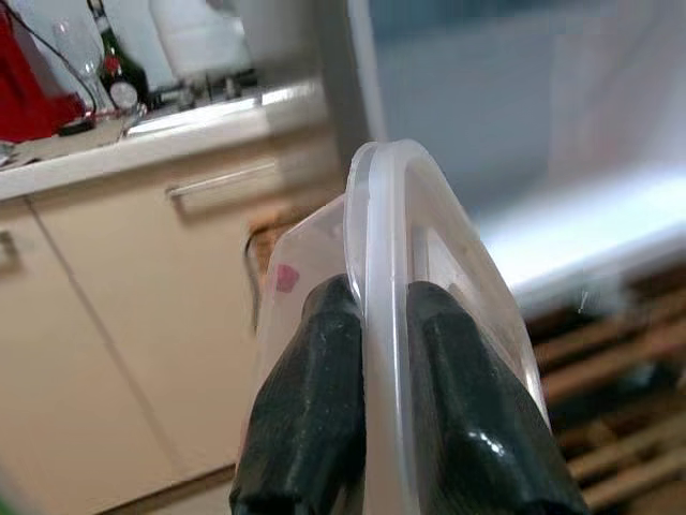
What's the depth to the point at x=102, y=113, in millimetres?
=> 989
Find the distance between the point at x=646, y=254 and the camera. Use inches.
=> 16.0
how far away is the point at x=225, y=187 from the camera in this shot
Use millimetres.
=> 711
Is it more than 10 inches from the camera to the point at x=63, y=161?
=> yes
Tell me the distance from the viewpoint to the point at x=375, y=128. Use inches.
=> 10.9
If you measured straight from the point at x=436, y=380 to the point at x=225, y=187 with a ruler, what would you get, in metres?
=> 0.695
